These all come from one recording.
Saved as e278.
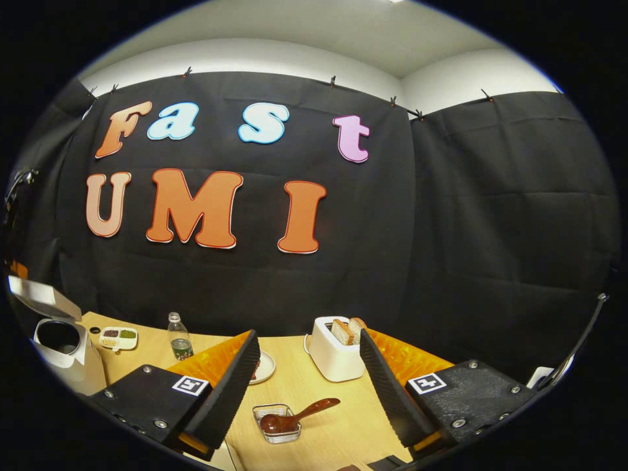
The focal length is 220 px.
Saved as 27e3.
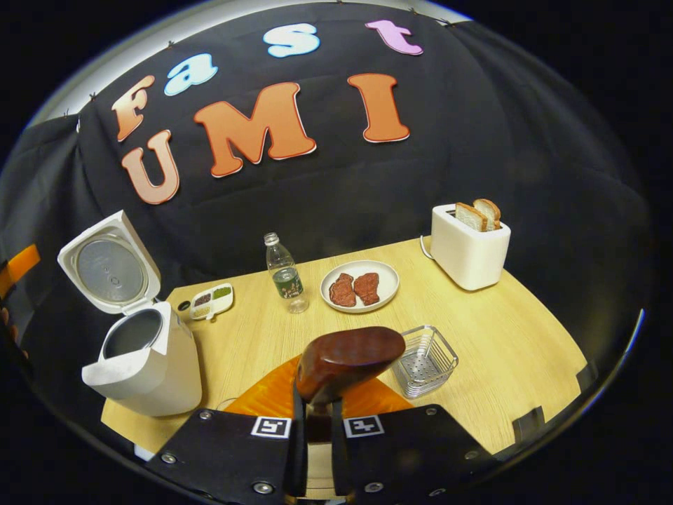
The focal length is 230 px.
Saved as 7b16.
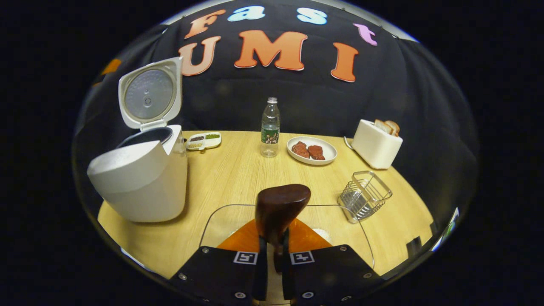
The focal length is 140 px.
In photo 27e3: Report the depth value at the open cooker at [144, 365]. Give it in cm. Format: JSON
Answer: {"answer_cm": 19.3}
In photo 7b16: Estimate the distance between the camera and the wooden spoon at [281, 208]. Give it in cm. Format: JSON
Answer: {"answer_cm": 7.4}
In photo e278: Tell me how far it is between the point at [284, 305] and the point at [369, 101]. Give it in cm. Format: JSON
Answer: {"answer_cm": 119.4}
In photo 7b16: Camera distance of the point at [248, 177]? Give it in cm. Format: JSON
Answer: {"answer_cm": 39.6}
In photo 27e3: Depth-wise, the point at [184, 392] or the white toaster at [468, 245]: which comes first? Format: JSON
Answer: {"answer": "point at [184, 392]"}
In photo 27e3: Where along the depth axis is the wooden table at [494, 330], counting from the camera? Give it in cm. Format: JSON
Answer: {"answer_cm": 35.4}
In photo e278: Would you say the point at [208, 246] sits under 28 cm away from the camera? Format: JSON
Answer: {"answer": false}
